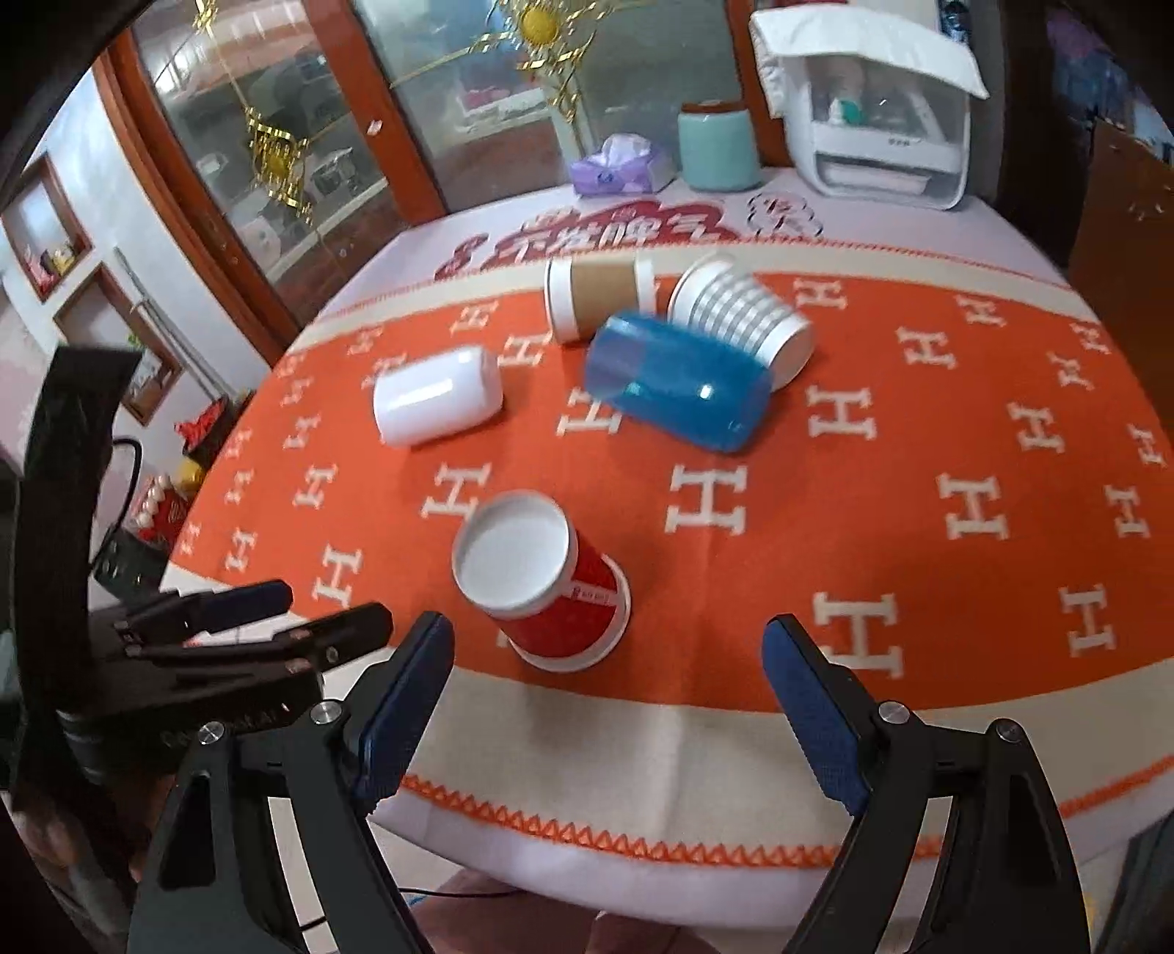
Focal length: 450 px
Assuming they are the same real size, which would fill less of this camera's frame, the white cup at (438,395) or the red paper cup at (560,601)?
the white cup
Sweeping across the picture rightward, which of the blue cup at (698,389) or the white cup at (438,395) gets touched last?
the blue cup
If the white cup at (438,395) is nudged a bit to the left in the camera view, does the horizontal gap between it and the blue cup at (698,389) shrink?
no
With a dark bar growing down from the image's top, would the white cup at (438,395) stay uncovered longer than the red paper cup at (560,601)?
no
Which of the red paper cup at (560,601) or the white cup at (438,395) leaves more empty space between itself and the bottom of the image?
the white cup
